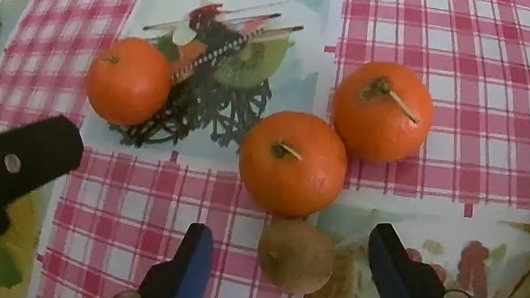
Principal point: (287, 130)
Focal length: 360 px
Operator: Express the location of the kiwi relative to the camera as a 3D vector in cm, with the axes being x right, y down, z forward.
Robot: (0.3, 3.6, 10.8)
